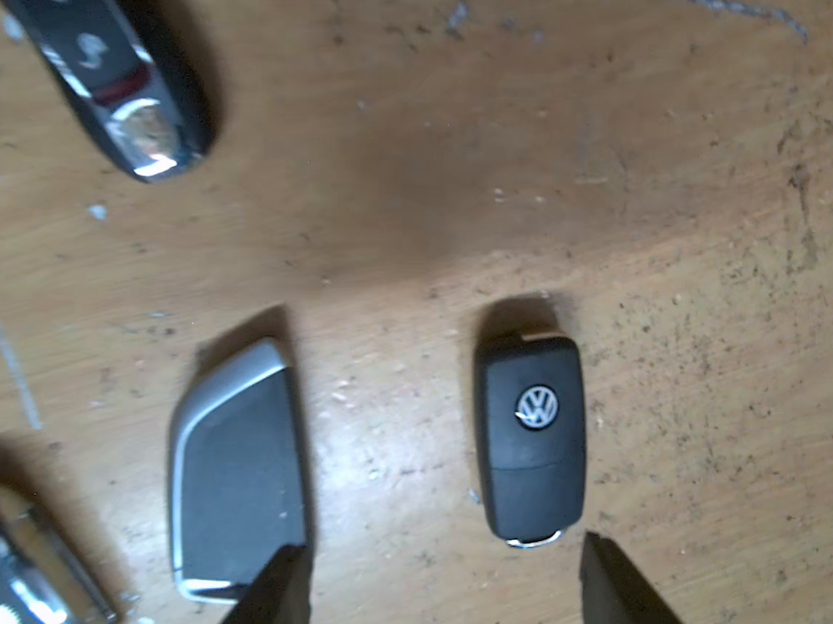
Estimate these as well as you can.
Input: Distance from the jaw tips to the black car key at (529, 389) along the approach axis?
Output: Around 5.3 cm to go.
Input: Operator question: how far should I jog the arm left/right and up/down to center on the black car key at (529, 389)?
Output: The offset is 2.7 cm right and 0.0 cm up.
